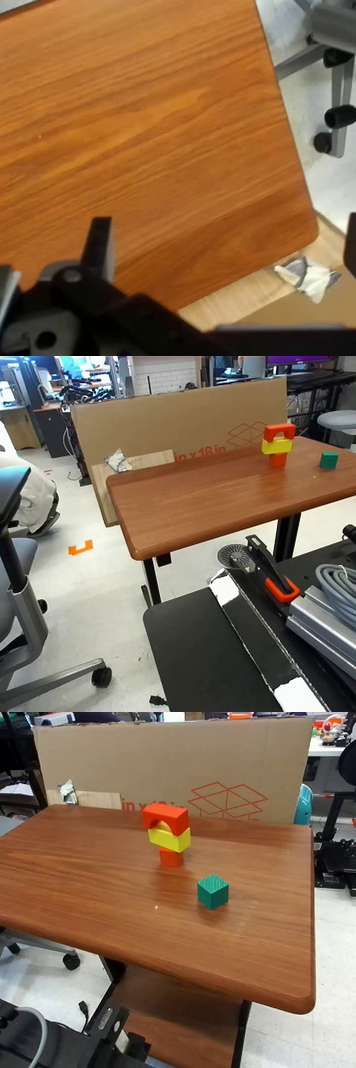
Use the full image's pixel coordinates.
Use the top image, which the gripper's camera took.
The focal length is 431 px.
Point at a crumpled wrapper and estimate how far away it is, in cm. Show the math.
Location: (307, 278)
Edge pixels: (294, 288), (315, 262)
Size in pixels = sqrt((315 - 294)^2 + (288 - 262)^2) = 33 px
True size ≈ 3.7 cm
Distance = focal length * true size / size in pixels = 431 * 3.7 / 33 = 48.3 cm
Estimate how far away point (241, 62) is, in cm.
41.5
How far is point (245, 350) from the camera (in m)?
0.089
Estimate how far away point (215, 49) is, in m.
0.407
